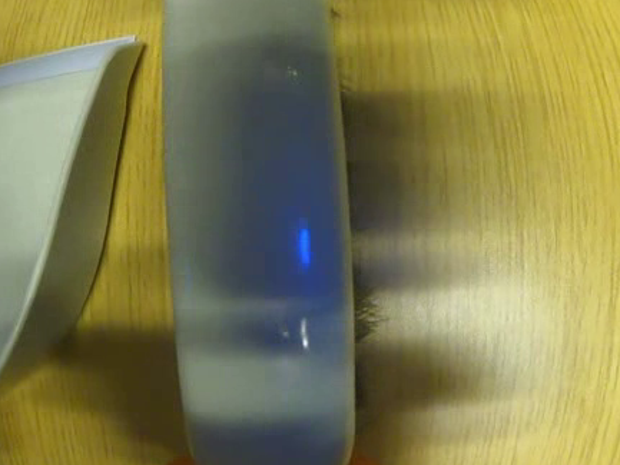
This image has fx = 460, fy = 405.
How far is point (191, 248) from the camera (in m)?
0.082
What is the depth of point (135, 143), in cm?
13.6
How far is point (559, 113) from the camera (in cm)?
11.1
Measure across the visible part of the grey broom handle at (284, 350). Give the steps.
Physical size ≈ 3.4 cm
Opposite edges: (177, 357), (354, 346)
Apparent size = sqrt((354 - 177)^2 + (357 - 346)^2) = 177 px
